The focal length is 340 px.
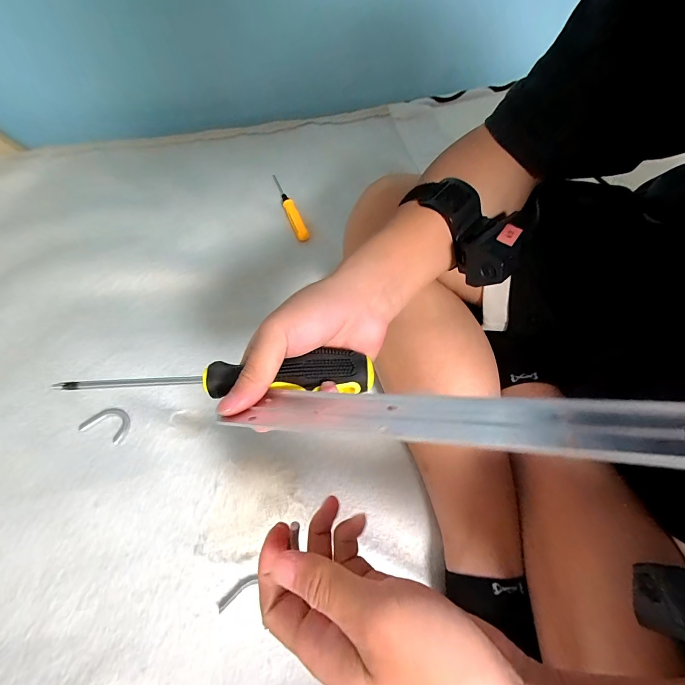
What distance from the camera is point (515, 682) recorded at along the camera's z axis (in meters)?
0.13

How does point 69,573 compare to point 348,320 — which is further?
point 69,573

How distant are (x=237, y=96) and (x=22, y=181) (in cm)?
33.9

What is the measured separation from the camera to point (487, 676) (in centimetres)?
12.9

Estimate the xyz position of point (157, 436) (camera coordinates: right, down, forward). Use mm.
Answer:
(-186, 94, 344)

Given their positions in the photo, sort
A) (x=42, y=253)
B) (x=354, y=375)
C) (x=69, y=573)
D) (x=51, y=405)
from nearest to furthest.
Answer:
(x=354, y=375)
(x=69, y=573)
(x=51, y=405)
(x=42, y=253)

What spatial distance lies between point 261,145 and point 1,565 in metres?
0.58

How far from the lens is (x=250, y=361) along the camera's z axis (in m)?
0.20

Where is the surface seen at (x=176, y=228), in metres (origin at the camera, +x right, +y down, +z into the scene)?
(-0.229, -0.157, 0.471)

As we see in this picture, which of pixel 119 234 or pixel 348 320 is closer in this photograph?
pixel 348 320

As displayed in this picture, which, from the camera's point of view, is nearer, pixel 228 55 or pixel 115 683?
pixel 115 683

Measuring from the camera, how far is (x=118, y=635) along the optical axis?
0.895 feet

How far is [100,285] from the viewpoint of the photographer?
0.42 metres

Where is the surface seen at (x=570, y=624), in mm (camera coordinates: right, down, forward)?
(154, 191, 232)

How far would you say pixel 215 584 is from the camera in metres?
0.29

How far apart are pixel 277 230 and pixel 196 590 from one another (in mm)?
414

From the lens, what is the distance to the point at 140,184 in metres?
0.50

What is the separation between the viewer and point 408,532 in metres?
0.32

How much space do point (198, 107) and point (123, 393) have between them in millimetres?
396

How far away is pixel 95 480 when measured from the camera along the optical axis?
32.5 centimetres

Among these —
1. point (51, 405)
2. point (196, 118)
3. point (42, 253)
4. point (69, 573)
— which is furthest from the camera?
point (196, 118)

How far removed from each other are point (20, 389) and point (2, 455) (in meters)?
0.07

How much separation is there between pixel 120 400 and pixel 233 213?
0.29 meters
